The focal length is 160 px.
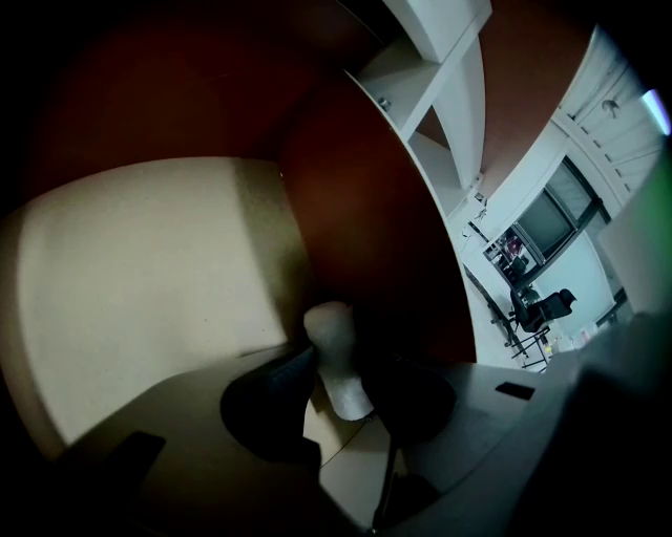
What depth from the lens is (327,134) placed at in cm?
9.1

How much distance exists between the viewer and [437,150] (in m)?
0.446

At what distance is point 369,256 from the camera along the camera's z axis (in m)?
0.099

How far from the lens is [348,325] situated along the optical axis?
104 millimetres

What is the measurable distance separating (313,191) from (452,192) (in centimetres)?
56.6

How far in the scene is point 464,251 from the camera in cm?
215.9

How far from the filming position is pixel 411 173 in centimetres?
6.6

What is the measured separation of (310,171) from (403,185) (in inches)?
3.00

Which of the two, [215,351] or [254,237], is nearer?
[215,351]

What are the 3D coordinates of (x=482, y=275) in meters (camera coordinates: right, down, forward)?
(2.366, 0.139, 2.039)

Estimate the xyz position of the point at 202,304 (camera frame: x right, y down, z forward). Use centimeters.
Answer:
(-8.6, 2.4, 8.2)

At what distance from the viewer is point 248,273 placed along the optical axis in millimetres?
107

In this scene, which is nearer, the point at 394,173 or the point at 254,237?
the point at 394,173

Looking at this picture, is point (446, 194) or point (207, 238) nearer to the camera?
point (207, 238)

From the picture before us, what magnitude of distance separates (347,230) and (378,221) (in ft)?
0.081

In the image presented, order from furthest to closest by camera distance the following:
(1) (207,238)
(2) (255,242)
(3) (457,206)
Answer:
1. (3) (457,206)
2. (2) (255,242)
3. (1) (207,238)

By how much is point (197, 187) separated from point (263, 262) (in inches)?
3.14

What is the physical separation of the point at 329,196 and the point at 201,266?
0.100m

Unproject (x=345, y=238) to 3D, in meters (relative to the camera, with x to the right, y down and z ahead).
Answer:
(0.007, -0.019, 0.108)

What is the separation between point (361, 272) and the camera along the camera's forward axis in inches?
4.20

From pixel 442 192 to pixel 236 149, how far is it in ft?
1.995

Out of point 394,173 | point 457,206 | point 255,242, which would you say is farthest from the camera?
point 457,206

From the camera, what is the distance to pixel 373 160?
7.7cm
